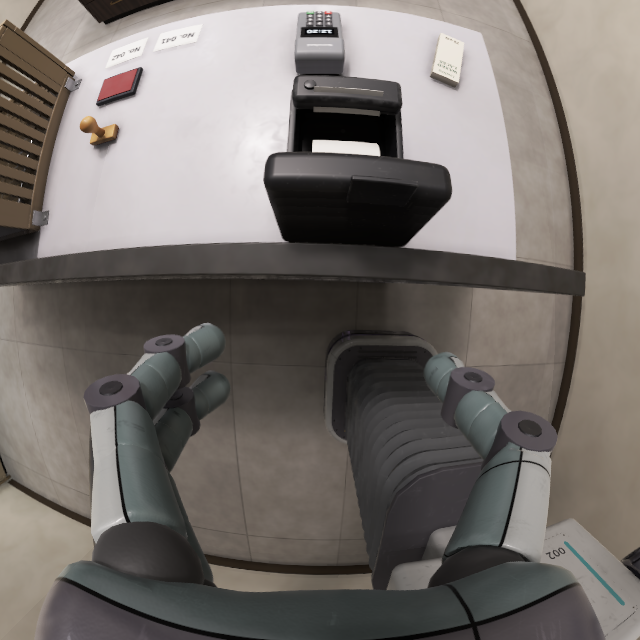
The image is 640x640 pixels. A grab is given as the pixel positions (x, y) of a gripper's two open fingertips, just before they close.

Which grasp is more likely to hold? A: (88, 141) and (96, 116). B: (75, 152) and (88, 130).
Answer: A

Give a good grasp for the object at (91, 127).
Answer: [[86, 139], [100, 118]]

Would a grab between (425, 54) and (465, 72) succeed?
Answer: Yes

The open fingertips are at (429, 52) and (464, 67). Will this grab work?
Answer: Yes

